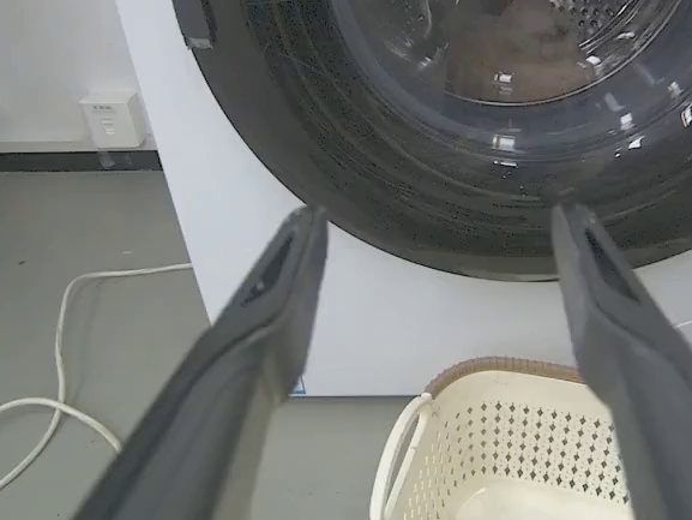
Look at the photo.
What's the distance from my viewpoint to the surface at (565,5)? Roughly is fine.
41 cm.

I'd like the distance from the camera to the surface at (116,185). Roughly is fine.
120 cm.

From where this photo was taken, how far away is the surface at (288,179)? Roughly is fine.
47 cm.

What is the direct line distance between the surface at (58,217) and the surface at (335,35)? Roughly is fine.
87 cm.

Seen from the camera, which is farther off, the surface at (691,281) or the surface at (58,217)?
The surface at (58,217).

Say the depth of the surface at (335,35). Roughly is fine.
43 cm.

